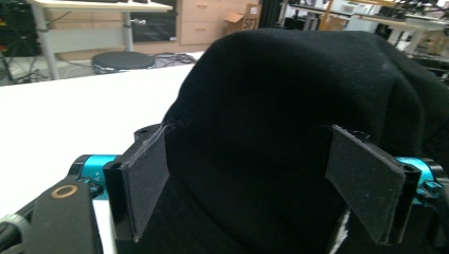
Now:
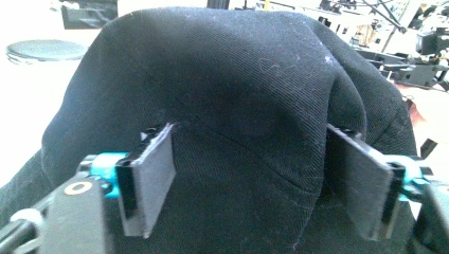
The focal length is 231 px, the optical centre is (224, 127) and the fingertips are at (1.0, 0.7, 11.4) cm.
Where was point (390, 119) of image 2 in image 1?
[446, 118]
